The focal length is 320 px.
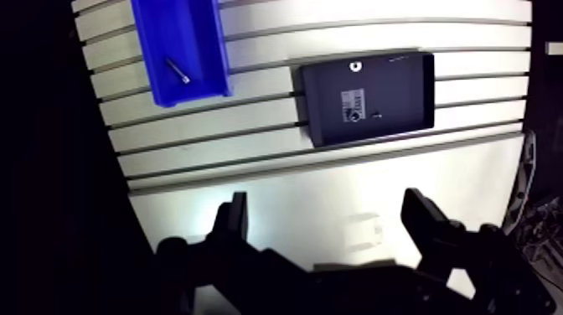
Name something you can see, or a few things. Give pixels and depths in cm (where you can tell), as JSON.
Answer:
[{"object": "small round ring", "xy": [355, 66]}, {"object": "blue bin", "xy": [214, 50]}, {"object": "tray", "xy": [403, 93], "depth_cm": 47.7}, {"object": "bolt", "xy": [176, 71], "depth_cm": 44.7}, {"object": "pale label", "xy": [351, 105], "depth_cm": 48.5}, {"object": "tabletop", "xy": [210, 126], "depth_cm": 50.0}]

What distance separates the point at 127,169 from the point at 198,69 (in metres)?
0.221

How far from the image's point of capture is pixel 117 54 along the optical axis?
436 mm

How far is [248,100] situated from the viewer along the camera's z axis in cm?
49.0

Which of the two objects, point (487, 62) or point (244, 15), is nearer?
point (244, 15)

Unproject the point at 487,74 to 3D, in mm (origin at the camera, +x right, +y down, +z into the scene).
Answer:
(398, -157, 474)

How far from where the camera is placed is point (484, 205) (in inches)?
23.26

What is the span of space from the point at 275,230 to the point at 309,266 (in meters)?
0.124

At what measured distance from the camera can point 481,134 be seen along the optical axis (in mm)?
524

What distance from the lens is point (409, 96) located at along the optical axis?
1.576 feet

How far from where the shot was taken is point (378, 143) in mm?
527

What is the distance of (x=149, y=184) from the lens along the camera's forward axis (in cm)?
54.7

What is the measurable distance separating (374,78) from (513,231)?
2282 millimetres

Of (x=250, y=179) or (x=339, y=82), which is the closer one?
(x=339, y=82)

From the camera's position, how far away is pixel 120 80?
1.495ft

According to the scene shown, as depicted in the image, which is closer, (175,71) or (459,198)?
(175,71)

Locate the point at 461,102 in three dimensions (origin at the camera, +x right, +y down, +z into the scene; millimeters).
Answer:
(345, -105, 498)

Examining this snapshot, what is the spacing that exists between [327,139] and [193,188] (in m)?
0.238
